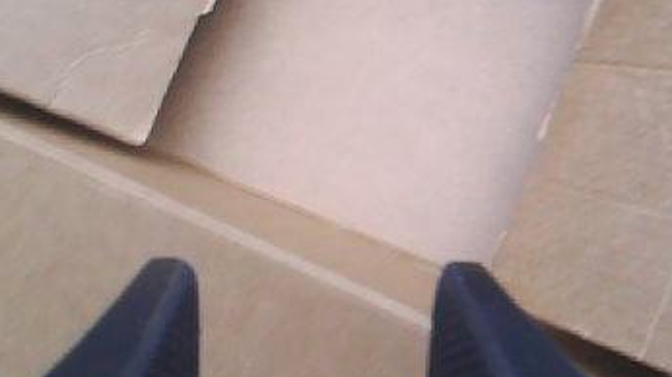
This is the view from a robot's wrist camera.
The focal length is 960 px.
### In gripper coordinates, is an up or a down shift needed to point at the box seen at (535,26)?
down

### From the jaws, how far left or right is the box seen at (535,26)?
0.088m to the right

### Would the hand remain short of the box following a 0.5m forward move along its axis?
nope

